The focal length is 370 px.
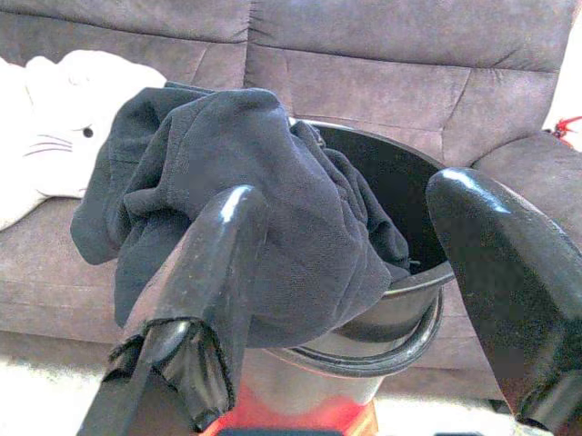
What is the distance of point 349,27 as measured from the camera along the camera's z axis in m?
0.968

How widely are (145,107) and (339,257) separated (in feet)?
0.617

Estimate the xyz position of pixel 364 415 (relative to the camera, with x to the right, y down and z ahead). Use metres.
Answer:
(0.084, 0.234, 0.428)

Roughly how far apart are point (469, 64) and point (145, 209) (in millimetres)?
1067

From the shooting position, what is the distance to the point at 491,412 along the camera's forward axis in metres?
0.913

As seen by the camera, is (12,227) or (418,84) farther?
(418,84)

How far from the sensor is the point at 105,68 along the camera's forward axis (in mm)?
799

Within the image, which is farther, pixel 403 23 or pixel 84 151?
pixel 403 23

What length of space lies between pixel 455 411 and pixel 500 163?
63.8cm

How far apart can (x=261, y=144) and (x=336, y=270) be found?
6.6cm

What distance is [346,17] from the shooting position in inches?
37.94

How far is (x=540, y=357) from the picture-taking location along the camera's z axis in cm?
6.1

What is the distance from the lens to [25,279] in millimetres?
645

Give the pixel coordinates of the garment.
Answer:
(246, 182)

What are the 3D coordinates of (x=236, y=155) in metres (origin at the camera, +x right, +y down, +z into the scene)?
(-0.025, -0.027, 0.168)

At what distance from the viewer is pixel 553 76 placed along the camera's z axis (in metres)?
1.012

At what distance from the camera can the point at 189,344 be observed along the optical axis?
0.187 ft

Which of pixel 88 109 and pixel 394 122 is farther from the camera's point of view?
pixel 394 122
